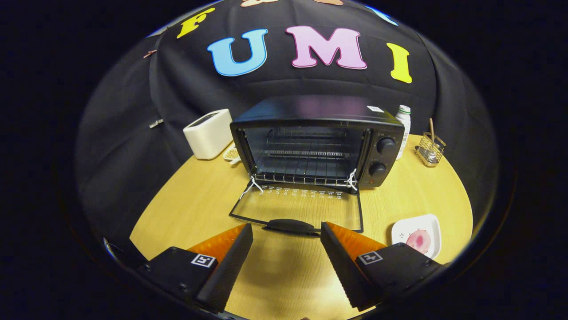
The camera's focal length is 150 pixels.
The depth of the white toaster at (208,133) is forty-seven centimetres.
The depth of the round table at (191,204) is thirty-seven centimetres.
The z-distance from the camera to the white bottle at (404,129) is nineteen centimetres.
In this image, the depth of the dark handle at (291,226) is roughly twenty-six centimetres.
